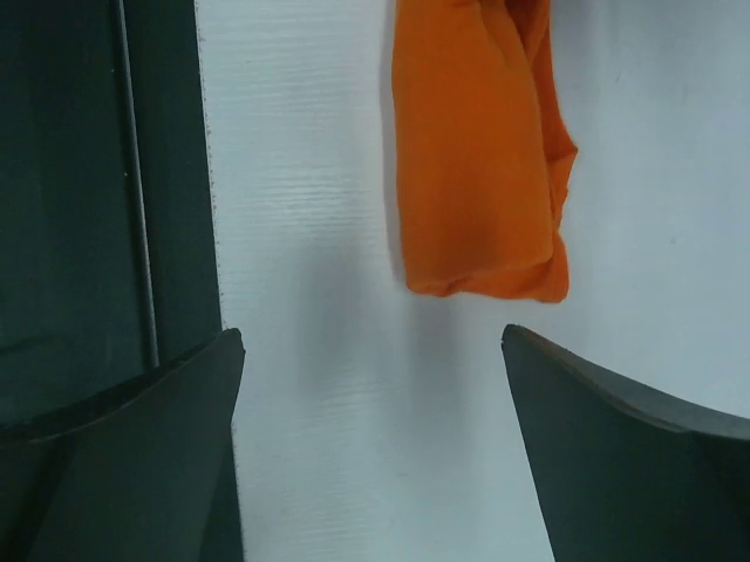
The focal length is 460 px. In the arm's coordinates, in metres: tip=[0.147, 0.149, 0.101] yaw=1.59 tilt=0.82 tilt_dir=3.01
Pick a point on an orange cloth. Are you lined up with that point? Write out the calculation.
Orange cloth: pixel (485, 146)
Where the gripper would land, going straight down: (347, 308)
Gap right in the image: about 0.055 m
Gap up in the image: about 0.074 m
Image right, in the arm's axes = (cos(yaw), sin(yaw)) = (cos(1.59), sin(1.59)) = (-0.019, 1.000)
Image up, in the arm's axes = (-sin(yaw), cos(yaw)) = (-1.000, -0.019)
Move = gap right * image right + gap up * image up = 0.055 * (-0.019, 1.000) + 0.074 * (-1.000, -0.019) = (-0.075, 0.054) m
Goal = tip + move = (0.147, 0.149) + (-0.075, 0.054) = (0.072, 0.203) m
Length of the move = sqrt((-0.075)^2 + 0.054^2) = 0.092 m
Lined up (within 0.02 m)? 0.092 >= 0.02, so no
